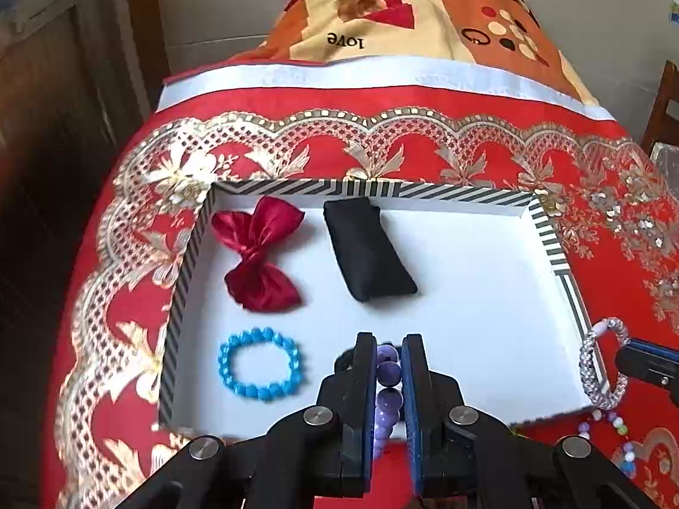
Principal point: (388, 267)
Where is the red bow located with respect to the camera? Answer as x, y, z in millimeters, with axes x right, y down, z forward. -106, -5, 294
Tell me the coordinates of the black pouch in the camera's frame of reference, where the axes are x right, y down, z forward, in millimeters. -16, -8, 297
